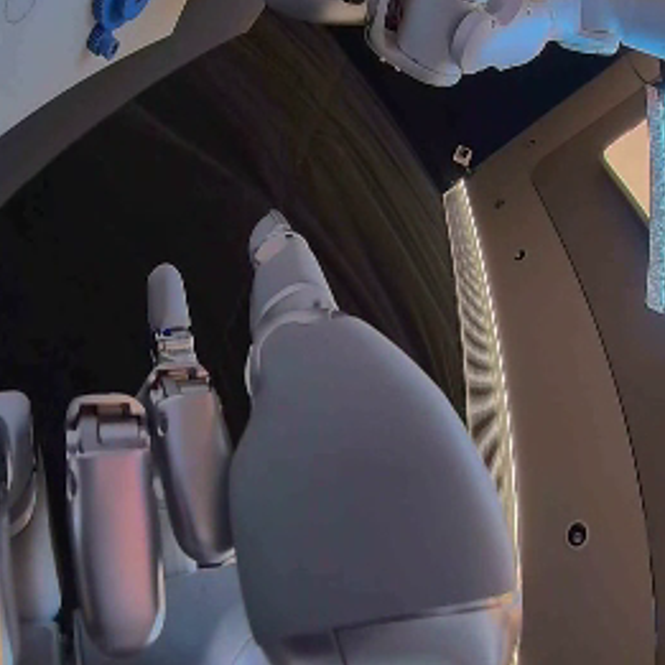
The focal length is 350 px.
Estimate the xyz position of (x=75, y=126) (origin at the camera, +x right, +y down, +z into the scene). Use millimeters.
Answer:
(-260, -186, 272)

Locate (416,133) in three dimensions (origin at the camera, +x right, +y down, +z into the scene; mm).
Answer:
(745, -1315, 2728)

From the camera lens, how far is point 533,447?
1678 mm

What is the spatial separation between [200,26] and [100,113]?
0.207 metres

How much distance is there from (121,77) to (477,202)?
9.649ft

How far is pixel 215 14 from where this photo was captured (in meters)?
0.435

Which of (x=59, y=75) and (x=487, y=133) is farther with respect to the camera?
(x=487, y=133)

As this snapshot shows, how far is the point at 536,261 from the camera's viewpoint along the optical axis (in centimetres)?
217.9

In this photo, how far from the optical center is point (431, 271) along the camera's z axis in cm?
204.5

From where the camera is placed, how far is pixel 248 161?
842mm

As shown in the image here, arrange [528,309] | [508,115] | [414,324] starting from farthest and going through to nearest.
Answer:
[508,115] → [528,309] → [414,324]

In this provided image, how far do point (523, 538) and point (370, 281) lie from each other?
1.255 meters

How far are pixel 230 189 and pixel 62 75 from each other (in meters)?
0.578

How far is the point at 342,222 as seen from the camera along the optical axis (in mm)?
1206

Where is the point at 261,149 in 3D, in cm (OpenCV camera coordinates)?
(-18.5, -41.7, 90.7)

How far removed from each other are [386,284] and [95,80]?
1.216m

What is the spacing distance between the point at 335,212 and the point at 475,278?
1638mm

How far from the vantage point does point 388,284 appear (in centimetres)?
141.2

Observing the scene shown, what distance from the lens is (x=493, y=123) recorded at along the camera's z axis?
8.831 ft

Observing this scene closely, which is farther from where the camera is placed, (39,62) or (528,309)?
(528,309)

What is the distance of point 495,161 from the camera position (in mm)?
2842

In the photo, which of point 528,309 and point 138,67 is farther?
point 528,309

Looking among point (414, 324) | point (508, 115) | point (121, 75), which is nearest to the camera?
point (121, 75)
